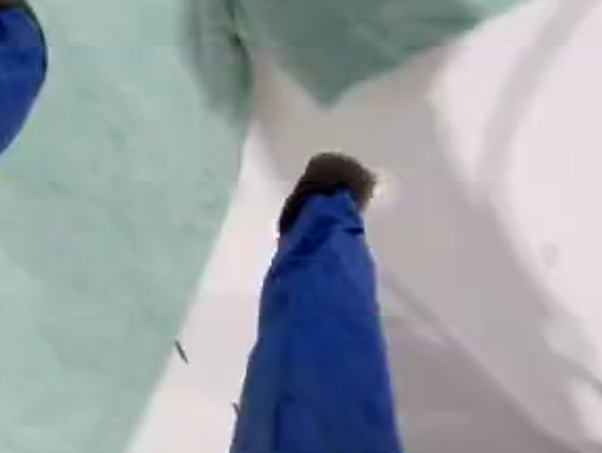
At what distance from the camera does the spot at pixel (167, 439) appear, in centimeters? 36 cm
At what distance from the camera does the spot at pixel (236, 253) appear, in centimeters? 33 cm
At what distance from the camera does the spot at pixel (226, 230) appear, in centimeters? 32 cm
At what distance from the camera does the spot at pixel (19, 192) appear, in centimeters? 34 cm
